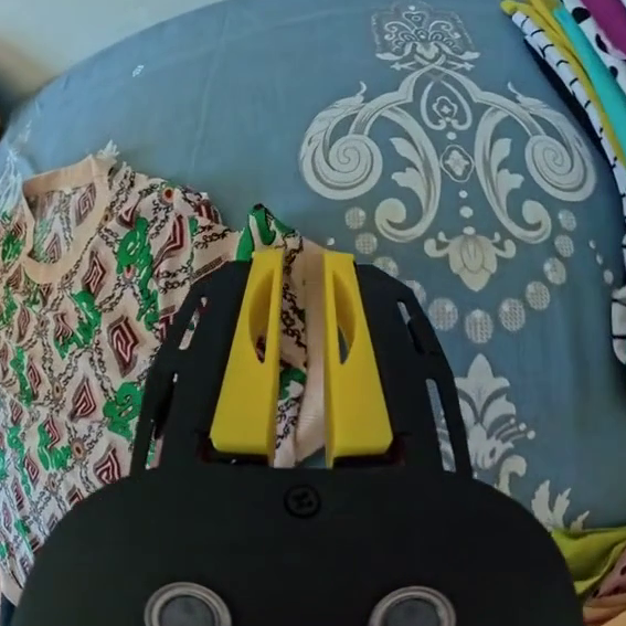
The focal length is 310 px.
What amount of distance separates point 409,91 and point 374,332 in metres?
0.211

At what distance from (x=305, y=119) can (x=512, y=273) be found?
0.607 ft

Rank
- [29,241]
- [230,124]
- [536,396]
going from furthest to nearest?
[29,241] > [230,124] > [536,396]

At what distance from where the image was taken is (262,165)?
8.34 inches

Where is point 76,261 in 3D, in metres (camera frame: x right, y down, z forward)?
(-0.234, -0.043, 0.249)

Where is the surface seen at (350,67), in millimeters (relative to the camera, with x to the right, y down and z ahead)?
(34, -204, 206)

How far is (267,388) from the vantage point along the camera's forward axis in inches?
2.88

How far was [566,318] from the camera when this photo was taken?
0.489 ft

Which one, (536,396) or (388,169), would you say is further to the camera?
(388,169)

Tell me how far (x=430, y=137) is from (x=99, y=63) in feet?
1.756

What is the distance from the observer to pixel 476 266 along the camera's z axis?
16.7 cm

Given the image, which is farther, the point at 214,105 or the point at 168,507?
the point at 214,105

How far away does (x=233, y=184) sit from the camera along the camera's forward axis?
21.6cm

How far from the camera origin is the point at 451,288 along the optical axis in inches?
6.67

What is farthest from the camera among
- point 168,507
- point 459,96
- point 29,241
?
point 29,241

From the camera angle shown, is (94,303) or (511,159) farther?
(94,303)

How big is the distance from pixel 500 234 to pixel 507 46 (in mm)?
192

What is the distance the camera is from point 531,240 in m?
0.160

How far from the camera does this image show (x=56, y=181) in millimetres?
272

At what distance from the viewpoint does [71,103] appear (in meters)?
0.319

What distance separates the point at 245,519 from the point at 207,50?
1.316ft

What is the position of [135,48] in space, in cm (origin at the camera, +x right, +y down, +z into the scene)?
(-26.5, -37.9, 29.6)

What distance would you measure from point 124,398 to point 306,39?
1.185ft
